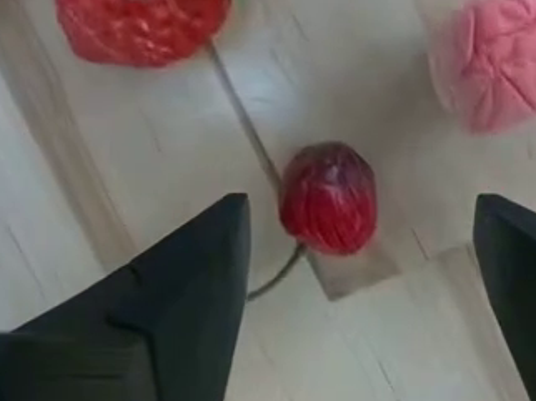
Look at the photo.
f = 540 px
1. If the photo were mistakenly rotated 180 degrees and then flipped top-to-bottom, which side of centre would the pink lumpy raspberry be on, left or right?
left
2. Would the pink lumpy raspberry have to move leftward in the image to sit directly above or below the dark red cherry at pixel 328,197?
yes
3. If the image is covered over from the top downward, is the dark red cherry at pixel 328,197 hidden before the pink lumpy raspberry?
no
